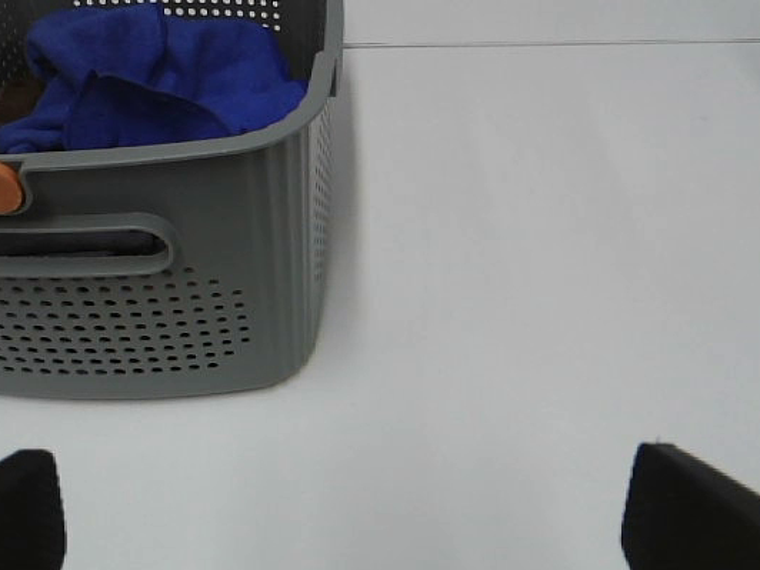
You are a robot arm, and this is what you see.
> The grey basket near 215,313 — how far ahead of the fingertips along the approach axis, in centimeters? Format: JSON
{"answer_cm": 23.7}
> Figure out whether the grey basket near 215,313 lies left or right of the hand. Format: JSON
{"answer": "left"}
